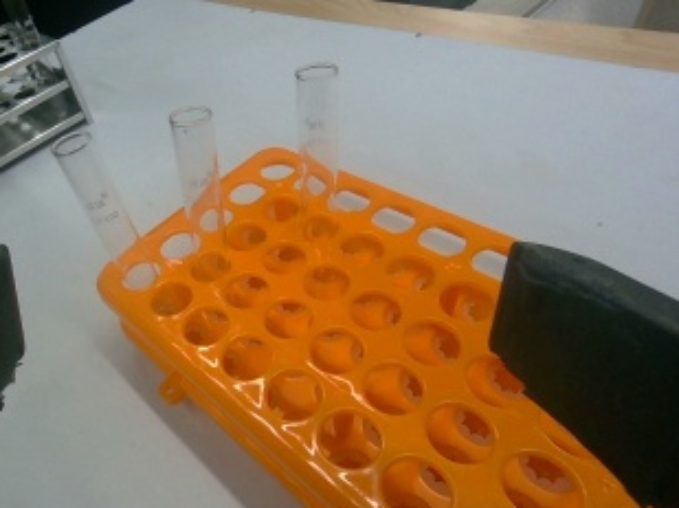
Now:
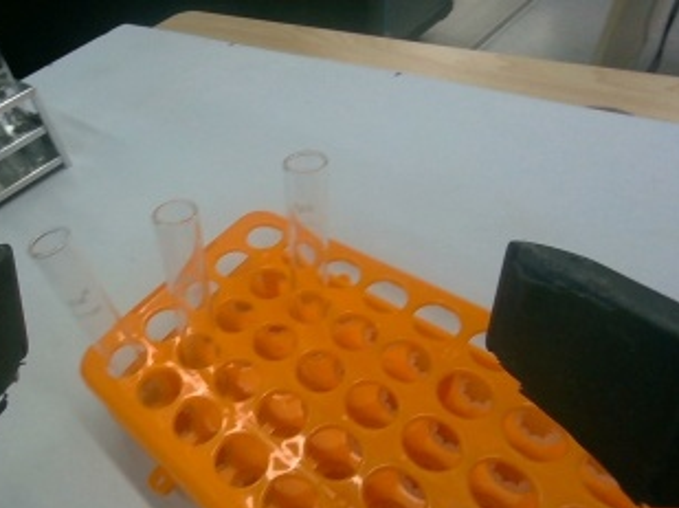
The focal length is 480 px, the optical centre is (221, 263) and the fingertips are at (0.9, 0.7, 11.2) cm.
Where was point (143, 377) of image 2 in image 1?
[158, 290]
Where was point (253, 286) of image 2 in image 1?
[265, 213]
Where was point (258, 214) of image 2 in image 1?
[272, 150]
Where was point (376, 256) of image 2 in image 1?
[385, 184]
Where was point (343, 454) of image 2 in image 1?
[349, 369]
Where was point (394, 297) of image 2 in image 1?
[402, 224]
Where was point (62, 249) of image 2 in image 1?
[82, 148]
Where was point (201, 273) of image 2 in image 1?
[216, 202]
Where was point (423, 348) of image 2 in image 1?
[427, 264]
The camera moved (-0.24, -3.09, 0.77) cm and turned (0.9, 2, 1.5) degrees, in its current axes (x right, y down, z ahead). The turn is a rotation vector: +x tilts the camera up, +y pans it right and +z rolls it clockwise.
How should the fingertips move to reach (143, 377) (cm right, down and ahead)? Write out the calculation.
In image 1: (158, 290)
Lens distortion: small
Without the rotation = (158, 290) rotated by (-0.9, -2, -1.5) degrees = (142, 300)
Parallax in y = 300 − 377 = -77 px
Pixels from centre = 300 − 263 = 37 px
Depth = (focal length × move down − pixels from centre × move ahead) / parallax = (480 × (-3.09) − 37 × 0.77) / (-77) = (-1483.2 − 28.49) / (-77) = -1511.69 / (-77) = 19.6 cm
Right of the camera = (x − centre x) × depth / focal length = (143 − 221) × 19.6 / 480 = -3.2 cm
Down from the camera = (y − centre y) × depth / focal length = (377 − 263) × 19.6 / 480 = 4.7 cm
From the fingertips = (right, down, depth) − fingertips = (-3.2, 4.7, 19.6) − (0.9, 0.7, 11.2) = (-4.1, 4.0, 8.4) cm
Is that point where the fingertips would close? no
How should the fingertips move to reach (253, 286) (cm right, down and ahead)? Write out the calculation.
In image 1: (265, 213)
Lens distortion: small
Without the rotation = (265, 213) rotated by (-0.9, -2, -1.5) degrees = (247, 220)
Parallax in y = 220 − 286 = -66 px
Pixels from centre = 220 − 263 = -43 px
Depth = (focal length × move down − pixels from centre × move ahead) / parallax = (480 × (-3.09) − (-43) × 0.77) / (-66) = (-1483.2 − (-33.11)) / (-66) = -1450.09 / (-66) = 22.0 cm
Right of the camera = (x − centre x) × depth / focal length = (253 − 221) × 22.0 / 480 = 1.5 cm
Down from the camera = (y − centre y) × depth / focal length = (286 − 263) × 22.0 / 480 = 1.1 cm
From the fingertips = (right, down, depth) − fingertips = (1.5, 1.1, 22.0) − (0.9, 0.7, 11.2) = (0.6, 0.4, 10.8) cm
Is that point where the fingertips would close? no
